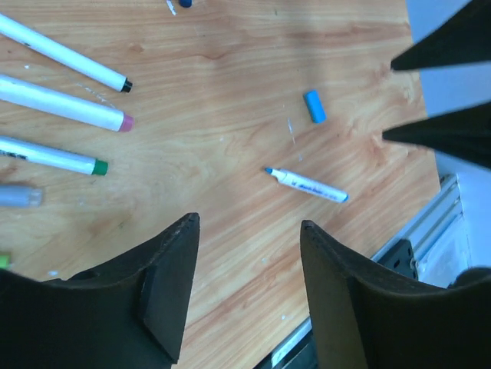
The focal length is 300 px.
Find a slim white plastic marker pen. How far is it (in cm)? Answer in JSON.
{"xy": [16, 91], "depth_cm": 15.2}
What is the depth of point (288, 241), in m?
0.277
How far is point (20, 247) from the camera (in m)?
0.159
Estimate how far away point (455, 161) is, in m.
0.519
